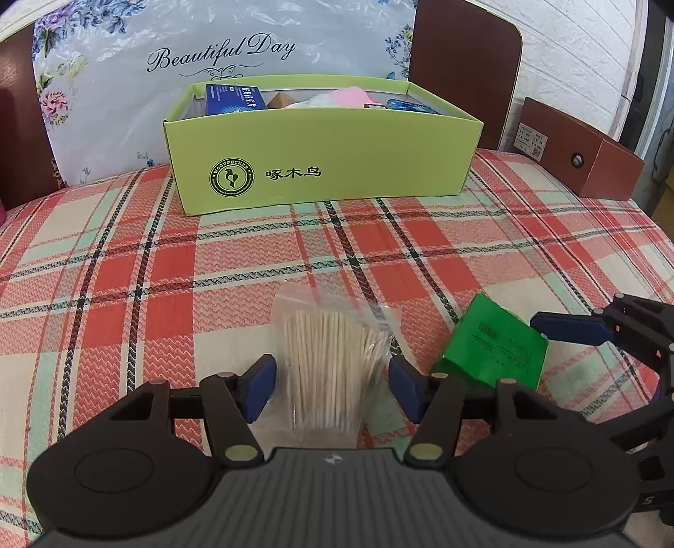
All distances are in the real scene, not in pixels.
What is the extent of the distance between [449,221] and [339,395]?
204mm

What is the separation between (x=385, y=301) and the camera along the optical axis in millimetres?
201

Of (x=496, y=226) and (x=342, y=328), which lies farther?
(x=496, y=226)

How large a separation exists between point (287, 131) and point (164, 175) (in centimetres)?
17.3

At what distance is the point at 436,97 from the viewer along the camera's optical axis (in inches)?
11.69

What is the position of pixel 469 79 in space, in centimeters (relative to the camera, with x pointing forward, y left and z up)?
(36.1, -20.4, 30.8)

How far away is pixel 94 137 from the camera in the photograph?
0.888ft

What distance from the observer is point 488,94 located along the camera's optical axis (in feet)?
1.259

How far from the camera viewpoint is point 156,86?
264mm

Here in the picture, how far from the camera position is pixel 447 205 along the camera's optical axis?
0.966 ft

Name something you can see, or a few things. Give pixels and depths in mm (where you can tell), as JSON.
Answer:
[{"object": "brown cardboard box", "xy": [589, 156]}, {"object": "lime carton", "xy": [324, 164], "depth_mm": 245}, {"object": "plaid bed cover", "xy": [126, 286], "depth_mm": 188}]

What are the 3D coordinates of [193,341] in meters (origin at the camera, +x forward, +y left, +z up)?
(0.168, 0.082, -0.032)

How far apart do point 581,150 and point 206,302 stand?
0.539m

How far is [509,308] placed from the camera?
207 mm

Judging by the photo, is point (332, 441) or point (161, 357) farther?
point (161, 357)

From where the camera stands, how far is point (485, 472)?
4.8cm

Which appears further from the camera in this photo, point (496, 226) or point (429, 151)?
point (496, 226)

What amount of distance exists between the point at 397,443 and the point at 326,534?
0.110 meters
